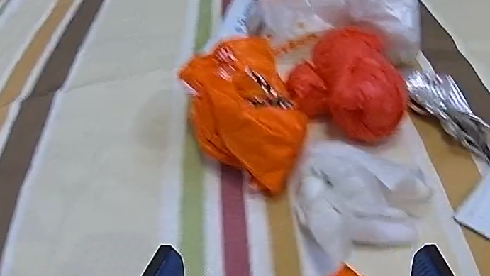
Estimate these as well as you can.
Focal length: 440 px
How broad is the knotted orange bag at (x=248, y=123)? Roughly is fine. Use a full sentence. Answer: For the knotted orange bag at (x=248, y=123), the width is 5 centimeters.
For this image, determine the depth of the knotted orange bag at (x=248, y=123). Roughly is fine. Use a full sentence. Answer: From the lens, the knotted orange bag at (x=248, y=123) is about 19 centimeters away.
